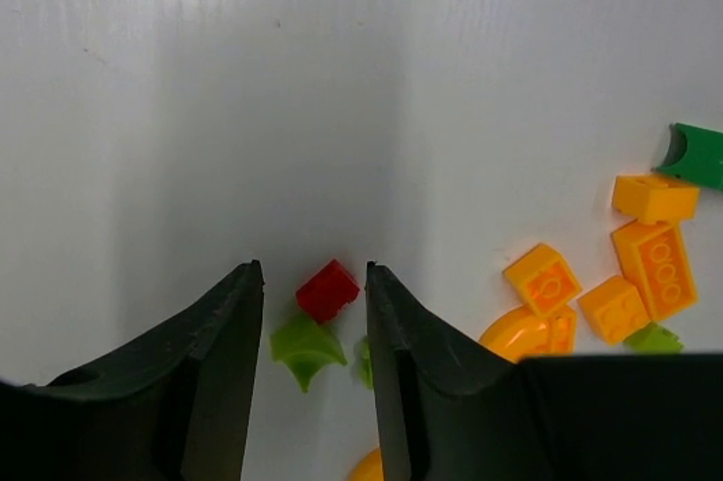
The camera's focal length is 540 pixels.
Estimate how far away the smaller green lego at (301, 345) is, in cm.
15.8
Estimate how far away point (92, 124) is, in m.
0.135
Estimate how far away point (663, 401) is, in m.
0.032
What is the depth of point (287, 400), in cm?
16.9
